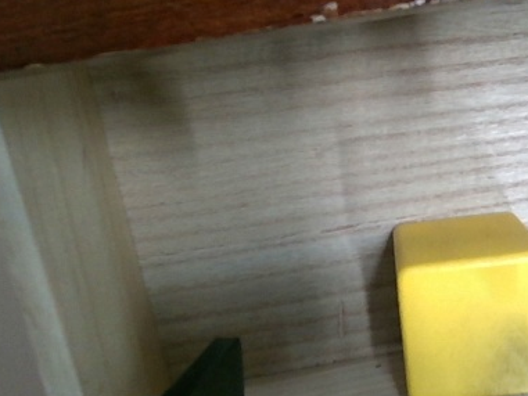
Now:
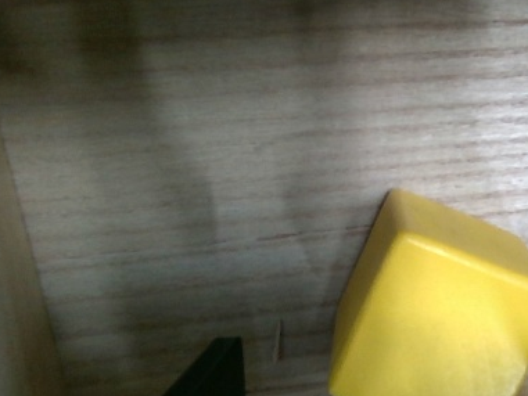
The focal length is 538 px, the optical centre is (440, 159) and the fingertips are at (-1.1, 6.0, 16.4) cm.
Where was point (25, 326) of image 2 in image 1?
[135, 313]
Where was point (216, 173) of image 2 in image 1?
[285, 177]
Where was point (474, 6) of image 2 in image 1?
[497, 22]
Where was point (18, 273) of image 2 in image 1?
[128, 269]
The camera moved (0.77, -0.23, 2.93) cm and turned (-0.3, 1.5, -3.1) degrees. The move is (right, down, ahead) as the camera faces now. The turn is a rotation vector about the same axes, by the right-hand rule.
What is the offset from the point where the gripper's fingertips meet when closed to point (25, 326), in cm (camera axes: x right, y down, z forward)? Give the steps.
Same point in image 1: (135, 313)
Lens distortion: small
With the camera's turn undone = (135, 313) rotated by (0.3, -1.5, 3.1) degrees = (109, 295)
Parallax in x = 109 - 25 = 84 px
Pixels from centre = 109 - 440 = -331 px
Depth = (focal length × move right - pixels from centre × move ahead) / parallax = (538 × 0.77 - (-331) × 2.93) / 84 = (414.26 - (-969.83)) / 84 = 1384.09 / 84 = 16.5 cm
Right of the camera ≈ -12.9 cm
Down from the camera ≈ 5.1 cm
Offset = (right, down, depth) - fingertips = (-12.9, 5.1, 16.5) - (-1.1, 6.0, 16.4) = (-11.8, -0.9, 0.1) cm
Between the fingers? no
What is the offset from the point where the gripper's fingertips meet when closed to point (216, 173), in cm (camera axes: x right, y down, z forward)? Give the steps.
Same point in image 1: (285, 177)
Lens distortion: small
With the camera's turn undone = (285, 177) rotated by (0.3, -1.5, 3.1) degrees = (269, 165)
Parallax in x = 269 - 216 = 53 px
Pixels from centre = 269 - 440 = -171 px
Depth = (focal length × move right - pixels from centre × move ahead) / parallax = (538 × 0.77 - (-171) × 2.93) / 53 = (414.26 - (-501.03)) / 53 = 915.29 / 53 = 17.3 cm
Right of the camera = (x - centre x) × depth / focal length = (216 - 440) × 17.3 / 538 = -7.2 cm
Down from the camera = (y - centre y) × depth / focal length = (173 - 159) × 17.3 / 538 = 0.5 cm
Offset = (right, down, depth) - fingertips = (-7.2, 0.5, 17.3) - (-1.1, 6.0, 16.4) = (-6.1, -5.5, 0.9) cm
Between the fingers? no
